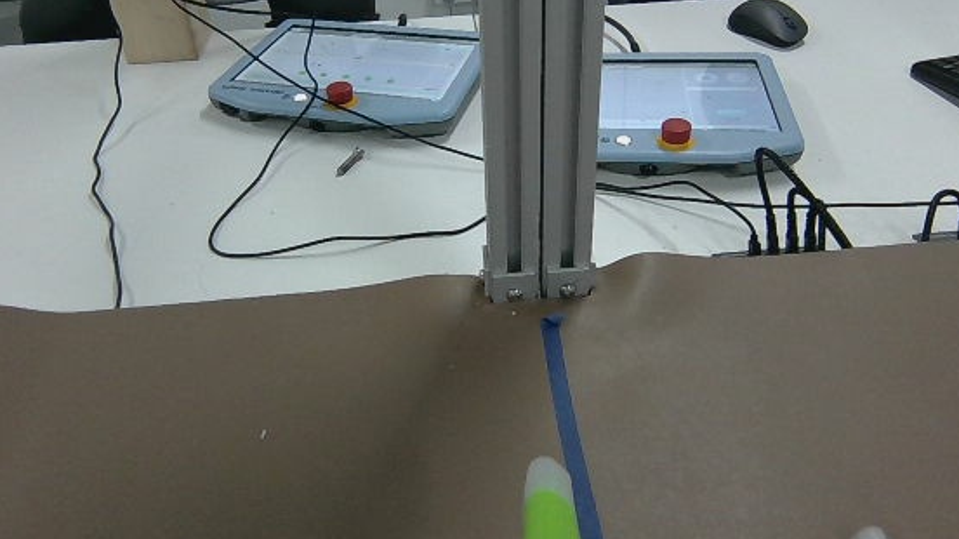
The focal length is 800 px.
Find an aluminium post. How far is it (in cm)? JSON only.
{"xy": [529, 33], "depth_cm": 40.2}
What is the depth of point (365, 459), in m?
0.410
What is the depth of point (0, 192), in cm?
82.4
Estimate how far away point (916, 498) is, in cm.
38.2
